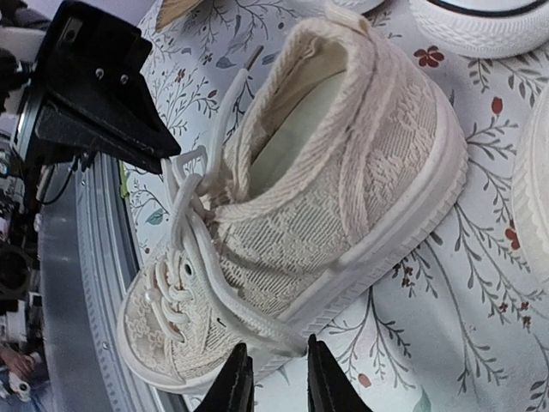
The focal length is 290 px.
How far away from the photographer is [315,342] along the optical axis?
8.8cm

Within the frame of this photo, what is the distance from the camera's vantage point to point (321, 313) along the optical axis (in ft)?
0.407

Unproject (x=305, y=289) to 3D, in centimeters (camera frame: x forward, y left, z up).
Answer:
(10.3, -1.1, -3.1)

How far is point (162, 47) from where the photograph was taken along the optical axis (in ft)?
1.152

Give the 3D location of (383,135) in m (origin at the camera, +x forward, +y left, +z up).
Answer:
(0.082, -0.032, 0.021)

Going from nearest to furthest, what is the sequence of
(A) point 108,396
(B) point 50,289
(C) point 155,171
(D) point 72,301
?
(C) point 155,171 < (A) point 108,396 < (D) point 72,301 < (B) point 50,289

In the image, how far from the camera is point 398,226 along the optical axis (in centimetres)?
9.5

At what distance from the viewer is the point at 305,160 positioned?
3.04 inches

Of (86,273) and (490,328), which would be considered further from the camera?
(86,273)

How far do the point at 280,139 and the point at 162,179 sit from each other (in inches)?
7.08

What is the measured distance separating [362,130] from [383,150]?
0.013 meters

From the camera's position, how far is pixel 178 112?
0.272 meters

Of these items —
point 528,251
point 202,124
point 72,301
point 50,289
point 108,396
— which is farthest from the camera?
point 50,289

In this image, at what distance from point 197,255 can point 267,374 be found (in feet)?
0.323

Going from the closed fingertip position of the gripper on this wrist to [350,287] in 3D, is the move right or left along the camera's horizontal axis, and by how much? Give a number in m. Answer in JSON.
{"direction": "right", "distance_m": 0.030}

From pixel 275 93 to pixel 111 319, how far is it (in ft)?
1.026

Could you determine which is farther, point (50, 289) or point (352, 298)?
point (50, 289)

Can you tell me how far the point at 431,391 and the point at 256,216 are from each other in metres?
0.114

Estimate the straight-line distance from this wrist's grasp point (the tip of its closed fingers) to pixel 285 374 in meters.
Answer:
0.071

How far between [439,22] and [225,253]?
0.132m

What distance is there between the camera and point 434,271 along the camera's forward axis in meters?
0.116

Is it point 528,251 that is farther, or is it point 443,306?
point 443,306

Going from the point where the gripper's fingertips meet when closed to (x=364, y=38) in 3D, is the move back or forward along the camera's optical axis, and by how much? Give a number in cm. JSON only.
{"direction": "back", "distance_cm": 2.9}

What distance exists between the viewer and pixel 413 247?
11.8cm

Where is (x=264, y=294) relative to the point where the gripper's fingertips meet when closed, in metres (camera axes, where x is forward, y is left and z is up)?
(0.008, 0.005, 0.020)

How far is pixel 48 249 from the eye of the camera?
0.564 m

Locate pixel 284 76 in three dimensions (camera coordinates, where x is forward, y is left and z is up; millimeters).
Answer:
(93, -3, 43)
